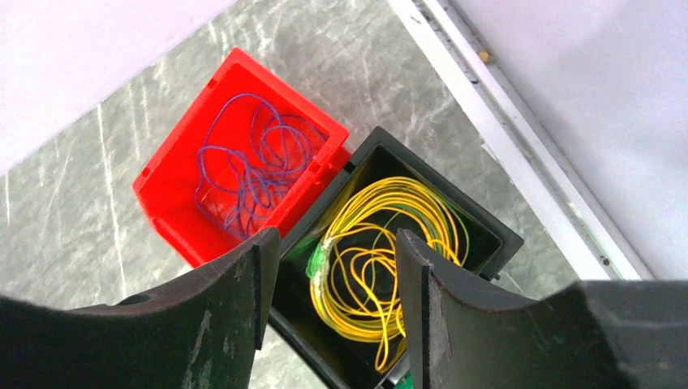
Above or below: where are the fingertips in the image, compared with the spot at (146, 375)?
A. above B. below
A. above
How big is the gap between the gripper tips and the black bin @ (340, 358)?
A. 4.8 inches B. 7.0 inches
B. 7.0 inches
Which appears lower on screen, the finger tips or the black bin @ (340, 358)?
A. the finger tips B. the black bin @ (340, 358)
B. the black bin @ (340, 358)
